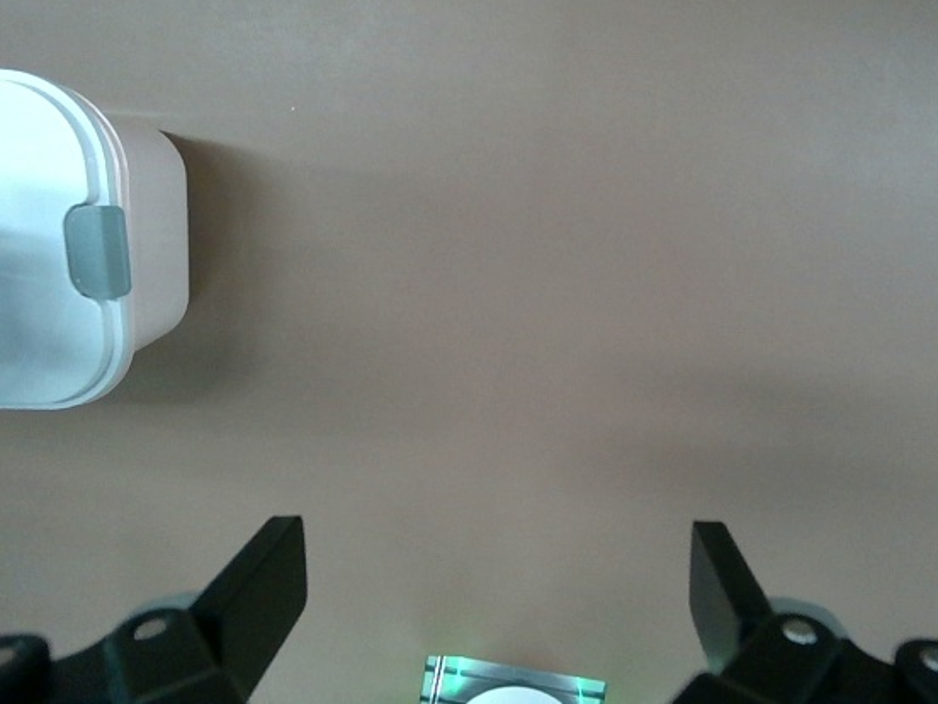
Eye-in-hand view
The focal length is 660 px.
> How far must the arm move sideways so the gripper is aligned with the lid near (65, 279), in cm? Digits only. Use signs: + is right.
-32.2
